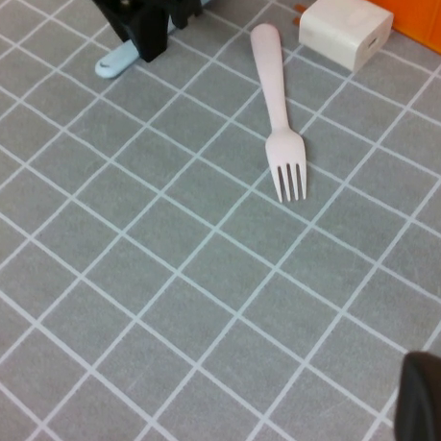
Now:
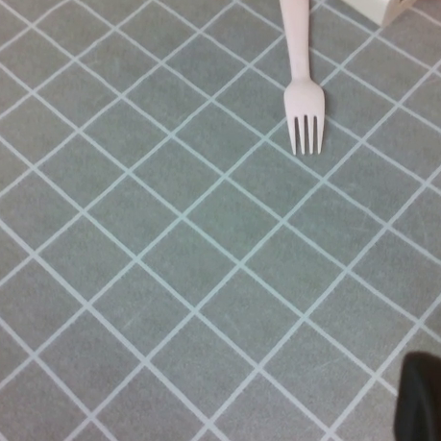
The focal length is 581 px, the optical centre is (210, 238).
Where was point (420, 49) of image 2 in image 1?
[393, 89]
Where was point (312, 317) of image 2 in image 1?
[313, 362]
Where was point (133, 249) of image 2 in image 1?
[132, 309]
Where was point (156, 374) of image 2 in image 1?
[163, 434]
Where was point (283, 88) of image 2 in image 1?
[265, 139]
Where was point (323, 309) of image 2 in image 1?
[322, 353]
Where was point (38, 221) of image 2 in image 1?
[38, 290]
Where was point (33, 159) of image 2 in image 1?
[29, 230]
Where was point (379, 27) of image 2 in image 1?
[351, 72]
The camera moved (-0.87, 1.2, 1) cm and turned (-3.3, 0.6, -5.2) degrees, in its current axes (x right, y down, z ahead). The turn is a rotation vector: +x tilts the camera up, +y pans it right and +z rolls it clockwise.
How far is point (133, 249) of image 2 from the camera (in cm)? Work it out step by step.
In image 1: (132, 309)
Lens distortion: small
Without the rotation = (132, 309) rotated by (3.3, -0.6, 5.2) degrees = (122, 268)
Disparity in y = 268 - 249 = 19 px
Pixels from centre = 268 - 238 = 30 px
Depth = (focal length * move down - pixels from centre * move ahead) / disparity = (581 * 1.2 - 30 * 1) / 19 = (697.2 - 30) / 19 = 667.2 / 19 = 35.1 cm
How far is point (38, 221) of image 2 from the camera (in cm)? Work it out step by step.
In image 1: (38, 290)
Lens distortion: small
Without the rotation = (38, 290) rotated by (3.3, -0.6, 5.2) degrees = (29, 240)
Disparity in y = 240 - 221 = 19 px
Pixels from centre = 240 - 238 = 2 px
Depth = (focal length * move down - pixels from centre * move ahead) / disparity = (581 * 1.2 - 2 * 1) / 19 = (697.2 - 2) / 19 = 695.2 / 19 = 36.6 cm
